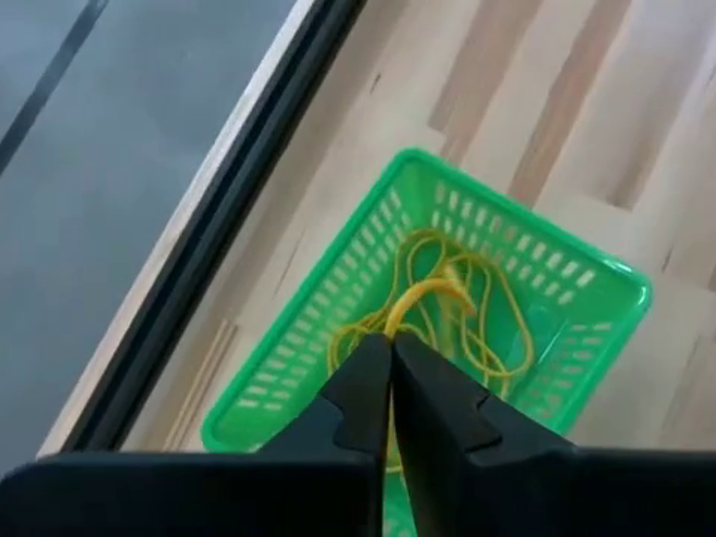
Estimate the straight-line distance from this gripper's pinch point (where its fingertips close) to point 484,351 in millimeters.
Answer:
134

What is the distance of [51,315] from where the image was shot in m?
1.21

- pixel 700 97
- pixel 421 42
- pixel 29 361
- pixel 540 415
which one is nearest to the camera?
pixel 540 415

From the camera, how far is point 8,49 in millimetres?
1449

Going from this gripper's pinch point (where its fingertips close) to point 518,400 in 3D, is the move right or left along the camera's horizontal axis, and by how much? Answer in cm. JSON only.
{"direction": "right", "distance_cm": 6.6}

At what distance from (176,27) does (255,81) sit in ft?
4.12

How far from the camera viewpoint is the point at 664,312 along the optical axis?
0.738ft

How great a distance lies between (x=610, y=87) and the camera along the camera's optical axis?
0.840ft

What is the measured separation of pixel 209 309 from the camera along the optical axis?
269 mm

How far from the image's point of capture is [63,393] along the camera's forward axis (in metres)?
1.16

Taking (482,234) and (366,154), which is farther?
(366,154)

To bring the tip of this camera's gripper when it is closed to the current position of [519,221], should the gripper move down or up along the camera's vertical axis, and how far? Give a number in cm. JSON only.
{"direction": "up", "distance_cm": 3.9}

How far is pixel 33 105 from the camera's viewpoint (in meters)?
1.35

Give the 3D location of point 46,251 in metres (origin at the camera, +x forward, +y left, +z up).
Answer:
(1.246, 0.818, 0.045)

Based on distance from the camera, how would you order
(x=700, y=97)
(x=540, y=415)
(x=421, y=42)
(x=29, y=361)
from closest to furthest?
(x=540, y=415)
(x=700, y=97)
(x=421, y=42)
(x=29, y=361)

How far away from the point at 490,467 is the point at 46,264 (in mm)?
1446

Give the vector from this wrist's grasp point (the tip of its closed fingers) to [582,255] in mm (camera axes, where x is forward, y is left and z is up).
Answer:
(76, -77, 25)

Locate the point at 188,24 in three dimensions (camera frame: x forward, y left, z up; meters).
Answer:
(1.331, 0.471, 0.679)

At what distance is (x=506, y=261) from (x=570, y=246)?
0.04 meters

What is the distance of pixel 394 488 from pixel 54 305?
127.0 cm

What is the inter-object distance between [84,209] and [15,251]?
0.751 ft

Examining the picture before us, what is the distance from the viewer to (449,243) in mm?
244

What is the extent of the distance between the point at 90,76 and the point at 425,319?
1474 mm

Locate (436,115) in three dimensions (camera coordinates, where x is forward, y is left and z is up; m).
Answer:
(0.271, -0.044, 0.086)

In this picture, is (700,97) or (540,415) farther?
(700,97)

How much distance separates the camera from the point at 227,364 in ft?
0.85

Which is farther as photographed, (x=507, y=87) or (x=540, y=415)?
(x=507, y=87)
